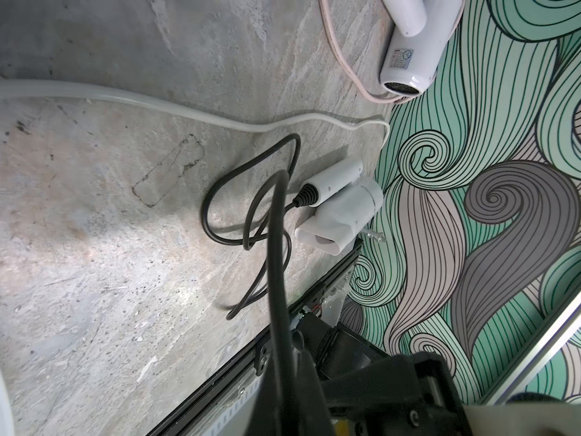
Please determine whether the spot at (407,120) is closer to the camera than the folded white blow dryer located at (341,204). nope
Depth check: which is nearer the camera, the spot at (160,43) or the spot at (445,87)? the spot at (160,43)
Need to know the nearer one: the spot at (532,96) or the spot at (486,256). the spot at (532,96)
Depth estimate for the spot at (562,375), please. [centimeters] 47.6 centimeters
The spot at (160,43) is how far from the folded white blow dryer located at (341,204), in centimeters? 25.4 centimeters
Estimate how far the spot at (445,87) lies from the spot at (407,120) in the physical scene. [centimeters] 8.2 centimeters
